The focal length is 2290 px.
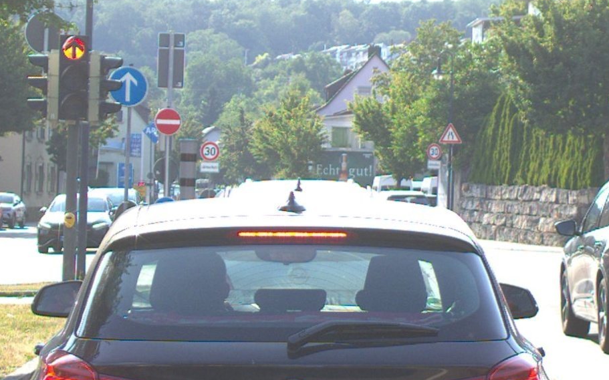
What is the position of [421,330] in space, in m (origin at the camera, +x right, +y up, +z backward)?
(0.36, -0.43, -7.01)

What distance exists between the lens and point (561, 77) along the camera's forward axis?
6365 centimetres

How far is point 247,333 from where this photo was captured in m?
6.59

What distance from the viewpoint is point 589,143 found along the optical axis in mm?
70038

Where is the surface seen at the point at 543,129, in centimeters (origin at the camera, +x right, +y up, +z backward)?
(808, 201, -7731)

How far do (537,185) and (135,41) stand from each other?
4301 centimetres

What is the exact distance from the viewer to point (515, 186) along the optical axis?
7998cm

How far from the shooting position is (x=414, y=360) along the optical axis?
652cm

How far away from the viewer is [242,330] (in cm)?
698

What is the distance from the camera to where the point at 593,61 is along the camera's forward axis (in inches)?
2480

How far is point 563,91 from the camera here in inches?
2488

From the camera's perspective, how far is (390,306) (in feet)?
22.9

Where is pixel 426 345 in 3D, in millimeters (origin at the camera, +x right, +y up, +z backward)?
(356, -448, -6641)
